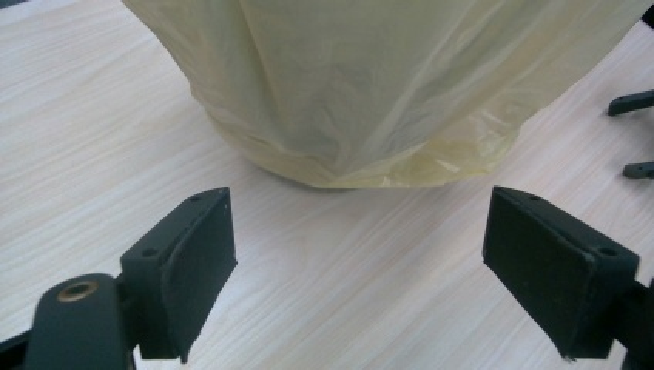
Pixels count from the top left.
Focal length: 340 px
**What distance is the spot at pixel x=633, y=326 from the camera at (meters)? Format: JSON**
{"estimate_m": 0.062}

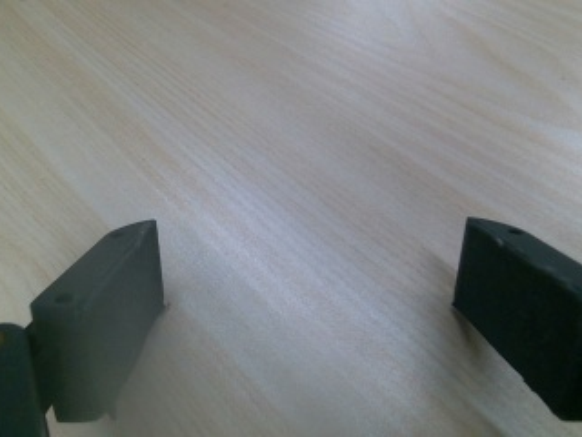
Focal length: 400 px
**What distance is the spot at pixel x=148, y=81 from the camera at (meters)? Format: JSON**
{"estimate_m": 0.140}

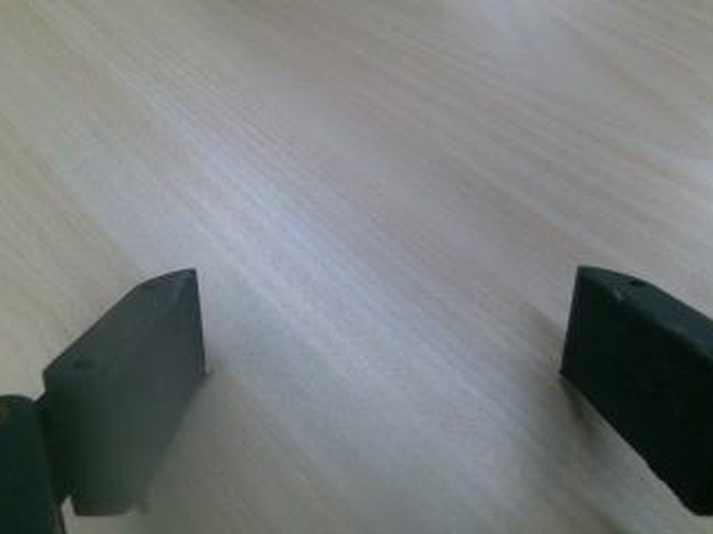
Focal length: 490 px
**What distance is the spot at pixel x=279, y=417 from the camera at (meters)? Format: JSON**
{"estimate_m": 0.097}

